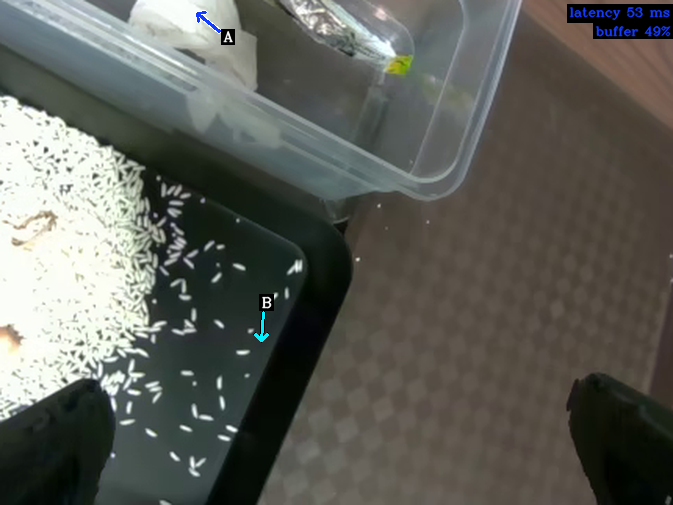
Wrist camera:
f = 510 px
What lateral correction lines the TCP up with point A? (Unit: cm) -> 6.8 cm to the left
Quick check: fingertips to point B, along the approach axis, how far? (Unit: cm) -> 15.0 cm
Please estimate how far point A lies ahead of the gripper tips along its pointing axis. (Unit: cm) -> 19.9 cm
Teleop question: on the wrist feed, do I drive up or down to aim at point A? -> up
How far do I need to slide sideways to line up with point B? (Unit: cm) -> 4.0 cm to the left
